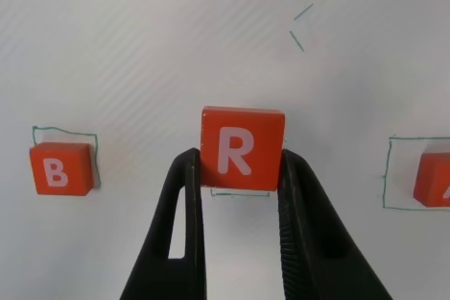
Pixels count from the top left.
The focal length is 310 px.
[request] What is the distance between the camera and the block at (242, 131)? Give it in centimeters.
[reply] Roughly 11.1 cm.
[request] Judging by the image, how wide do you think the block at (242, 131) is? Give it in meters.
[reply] Roughly 0.029 m.
